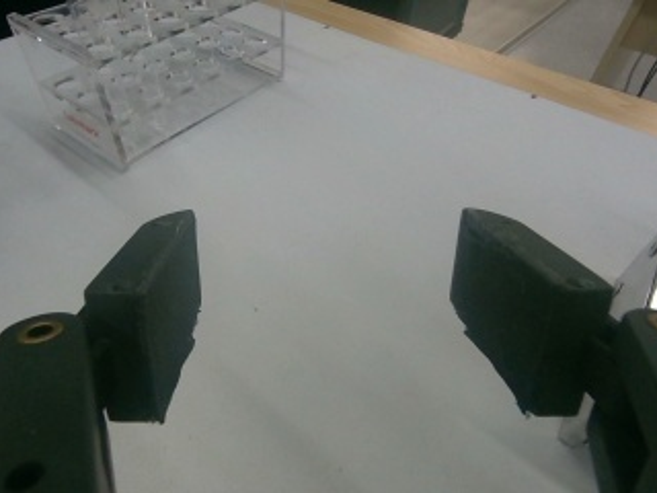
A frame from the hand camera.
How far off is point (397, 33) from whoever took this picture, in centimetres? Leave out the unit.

47.4

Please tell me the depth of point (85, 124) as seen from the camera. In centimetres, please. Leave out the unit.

26.2

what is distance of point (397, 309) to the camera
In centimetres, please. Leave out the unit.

21.4

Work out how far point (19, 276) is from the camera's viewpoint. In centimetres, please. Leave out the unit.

20.9

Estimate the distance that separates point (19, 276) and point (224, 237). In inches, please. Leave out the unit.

4.1

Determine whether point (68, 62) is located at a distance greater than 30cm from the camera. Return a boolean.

false

